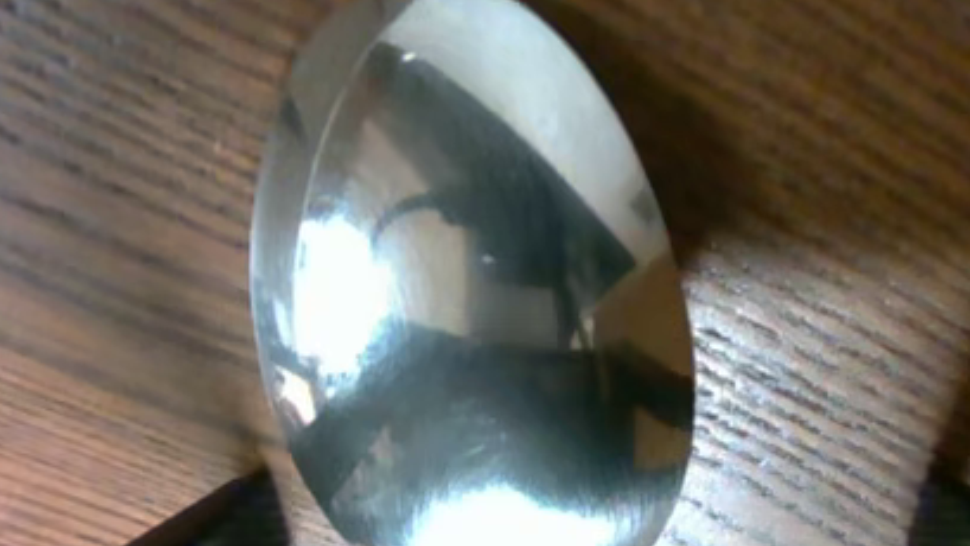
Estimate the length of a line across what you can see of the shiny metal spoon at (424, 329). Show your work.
Physical size ~ 4.3 cm
Opposite edges: (261, 360), (676, 282)
Size in the image = sqrt((676 - 261)**2 + (360 - 282)**2) = 422 px
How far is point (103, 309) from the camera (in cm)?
8.4
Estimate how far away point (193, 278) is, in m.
0.082
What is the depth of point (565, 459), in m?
0.075
